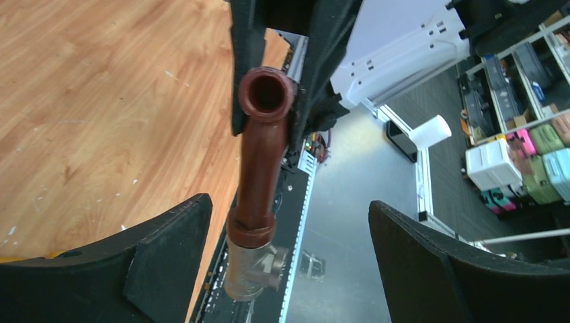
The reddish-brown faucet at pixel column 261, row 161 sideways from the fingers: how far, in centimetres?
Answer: 1.2 centimetres to the left
